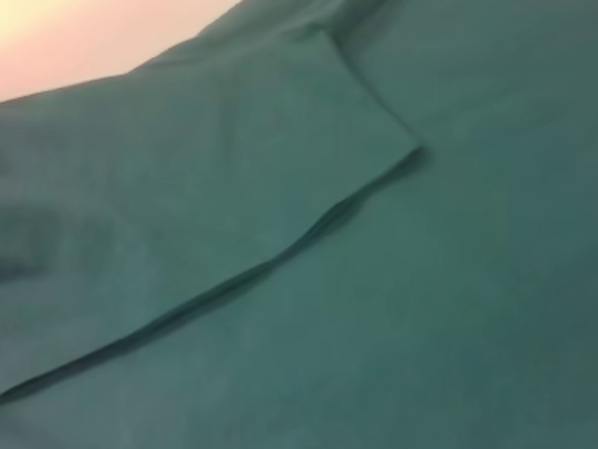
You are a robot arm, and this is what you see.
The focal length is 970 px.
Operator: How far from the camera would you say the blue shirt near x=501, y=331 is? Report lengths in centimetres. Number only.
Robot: 33.6
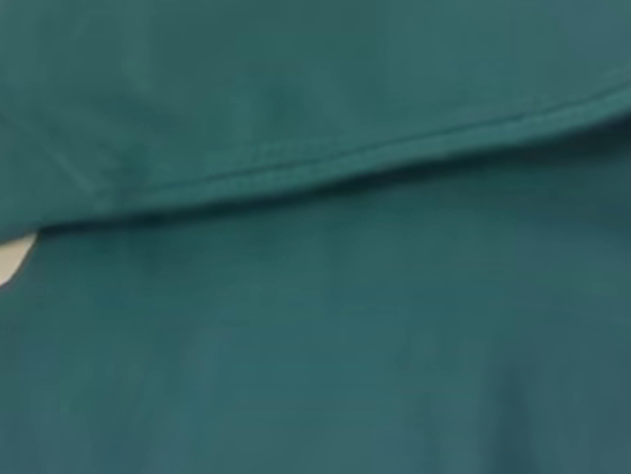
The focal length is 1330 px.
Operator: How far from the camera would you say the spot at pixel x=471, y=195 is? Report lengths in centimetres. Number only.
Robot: 25.2
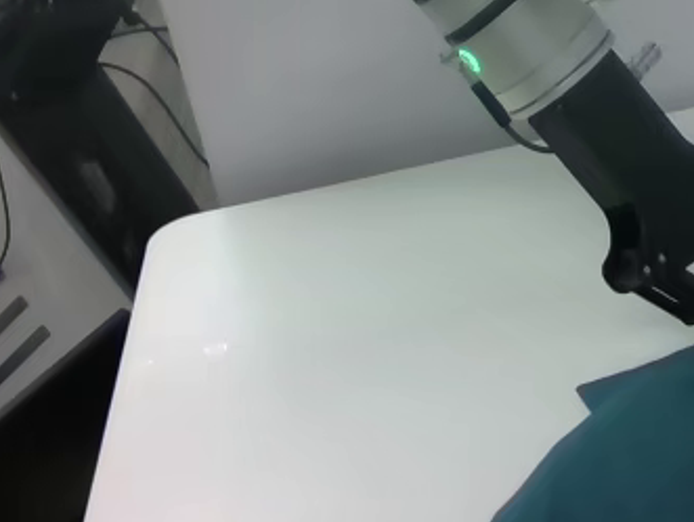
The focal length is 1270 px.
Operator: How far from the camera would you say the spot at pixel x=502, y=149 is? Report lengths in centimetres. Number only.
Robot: 81.5
